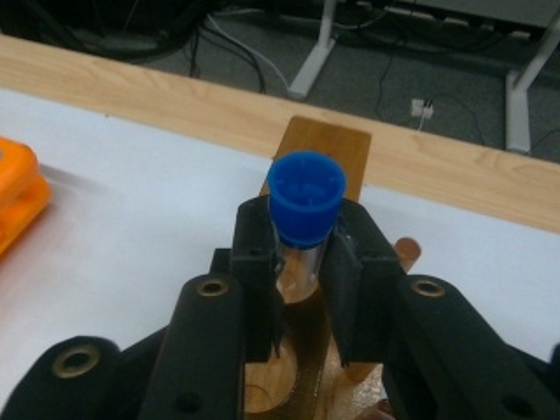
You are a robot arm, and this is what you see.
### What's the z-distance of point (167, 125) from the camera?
0.316 metres.

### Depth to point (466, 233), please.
0.241 metres.

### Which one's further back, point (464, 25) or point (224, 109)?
Point (464, 25).

